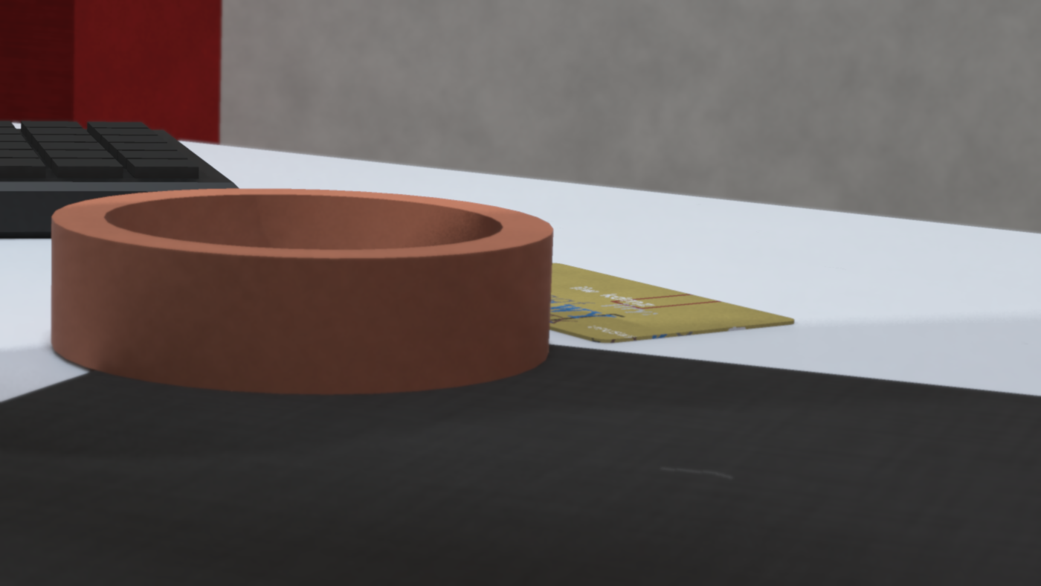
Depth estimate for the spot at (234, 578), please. Roughly 1.0 ft.
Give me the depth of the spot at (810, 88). Roughly 8.4 ft.
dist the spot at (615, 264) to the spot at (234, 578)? Roughly 0.9 ft.
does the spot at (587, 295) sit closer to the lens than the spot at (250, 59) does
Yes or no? Yes.
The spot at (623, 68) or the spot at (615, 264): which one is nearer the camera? The spot at (615, 264).
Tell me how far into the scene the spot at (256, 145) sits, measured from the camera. Roughly 8.3 ft.
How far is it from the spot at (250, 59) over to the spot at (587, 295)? Roughly 6.6 ft.
